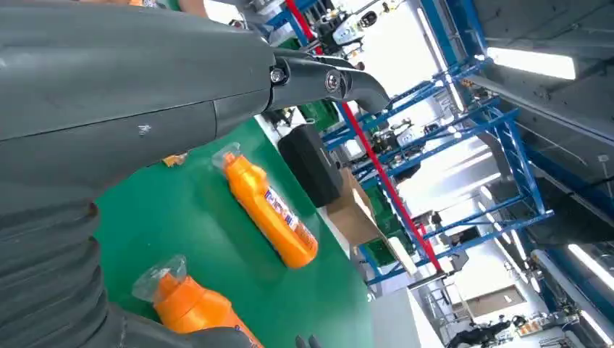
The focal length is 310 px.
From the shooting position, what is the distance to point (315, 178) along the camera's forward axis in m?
0.91

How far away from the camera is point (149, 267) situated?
36.8cm

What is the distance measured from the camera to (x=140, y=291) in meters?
0.33

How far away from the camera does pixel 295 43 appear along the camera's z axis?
2070 millimetres

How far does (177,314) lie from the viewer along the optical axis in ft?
1.05
